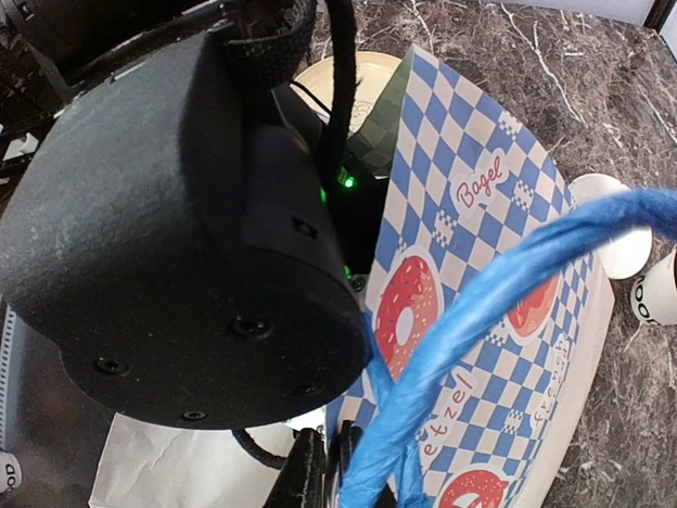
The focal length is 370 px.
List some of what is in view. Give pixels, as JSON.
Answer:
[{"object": "blue handle", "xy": [481, 318]}]

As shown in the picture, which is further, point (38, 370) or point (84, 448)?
point (38, 370)

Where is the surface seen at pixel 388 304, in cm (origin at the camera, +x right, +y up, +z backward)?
(1.6, -1.6, -11.8)

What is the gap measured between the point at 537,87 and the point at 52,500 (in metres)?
0.946

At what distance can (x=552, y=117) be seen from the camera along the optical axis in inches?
16.86

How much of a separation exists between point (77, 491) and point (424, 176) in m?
0.582

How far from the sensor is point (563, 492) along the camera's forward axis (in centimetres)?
29.1

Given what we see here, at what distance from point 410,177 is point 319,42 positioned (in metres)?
0.515

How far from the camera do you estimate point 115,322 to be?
4.0 cm

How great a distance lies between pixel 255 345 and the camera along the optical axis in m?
0.050

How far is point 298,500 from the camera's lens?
61 mm

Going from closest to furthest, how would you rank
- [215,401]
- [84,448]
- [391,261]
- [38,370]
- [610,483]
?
[215,401] → [391,261] → [610,483] → [84,448] → [38,370]

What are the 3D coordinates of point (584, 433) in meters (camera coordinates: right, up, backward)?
(0.265, -0.192, -0.307)

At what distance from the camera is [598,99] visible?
42.7 centimetres

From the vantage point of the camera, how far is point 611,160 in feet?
1.299

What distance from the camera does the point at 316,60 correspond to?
519 mm

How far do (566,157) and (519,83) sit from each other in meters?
0.134

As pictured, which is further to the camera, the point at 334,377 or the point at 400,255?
the point at 400,255
